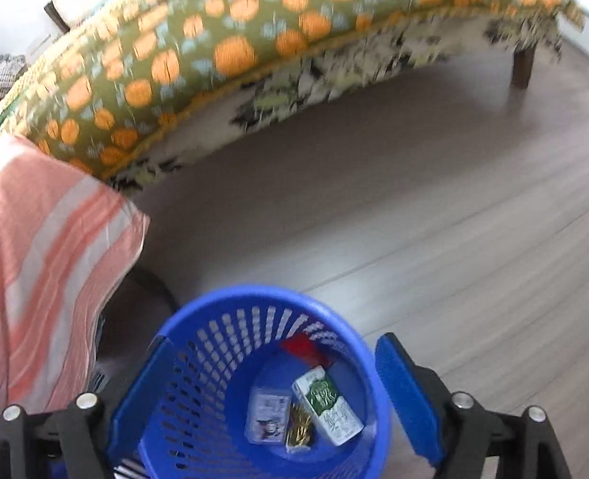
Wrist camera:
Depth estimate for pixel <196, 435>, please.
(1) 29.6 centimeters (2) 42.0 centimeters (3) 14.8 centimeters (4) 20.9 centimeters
1
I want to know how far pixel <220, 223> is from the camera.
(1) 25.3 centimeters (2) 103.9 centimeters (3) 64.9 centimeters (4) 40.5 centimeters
3
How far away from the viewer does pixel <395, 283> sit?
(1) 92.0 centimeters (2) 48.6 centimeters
2
